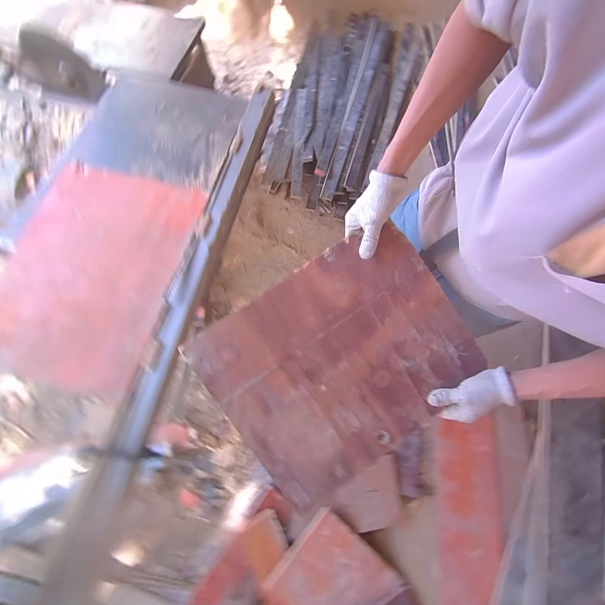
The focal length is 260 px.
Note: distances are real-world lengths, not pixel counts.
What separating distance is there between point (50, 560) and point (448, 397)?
1.478 metres

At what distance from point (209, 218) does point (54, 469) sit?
4.140 feet

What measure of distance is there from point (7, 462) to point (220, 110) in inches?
64.12

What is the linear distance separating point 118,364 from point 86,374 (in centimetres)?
5.6

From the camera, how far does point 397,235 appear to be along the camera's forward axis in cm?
47.4

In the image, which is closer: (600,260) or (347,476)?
(600,260)

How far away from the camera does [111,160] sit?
29.55 inches

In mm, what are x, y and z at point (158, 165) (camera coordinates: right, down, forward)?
(-451, -428, 799)

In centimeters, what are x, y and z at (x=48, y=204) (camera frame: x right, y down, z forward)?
(-65.4, -25.3, 65.7)

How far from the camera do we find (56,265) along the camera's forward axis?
620mm

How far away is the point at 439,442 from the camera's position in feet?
4.132

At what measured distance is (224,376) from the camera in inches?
17.22

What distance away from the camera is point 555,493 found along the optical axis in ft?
3.574

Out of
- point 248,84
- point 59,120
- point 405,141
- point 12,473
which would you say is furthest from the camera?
point 248,84

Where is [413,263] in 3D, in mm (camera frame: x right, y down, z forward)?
(209, -72, 479)

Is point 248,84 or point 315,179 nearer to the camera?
point 315,179

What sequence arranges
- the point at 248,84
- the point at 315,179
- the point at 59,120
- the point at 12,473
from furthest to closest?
the point at 248,84
the point at 315,179
the point at 12,473
the point at 59,120

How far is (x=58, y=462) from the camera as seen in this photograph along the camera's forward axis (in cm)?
106.8

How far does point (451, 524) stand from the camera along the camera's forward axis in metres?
1.109

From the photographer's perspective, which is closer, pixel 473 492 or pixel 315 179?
pixel 473 492

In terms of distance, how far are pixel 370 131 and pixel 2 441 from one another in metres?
2.635

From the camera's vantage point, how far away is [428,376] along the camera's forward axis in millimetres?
481

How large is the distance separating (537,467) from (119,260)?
5.920 feet
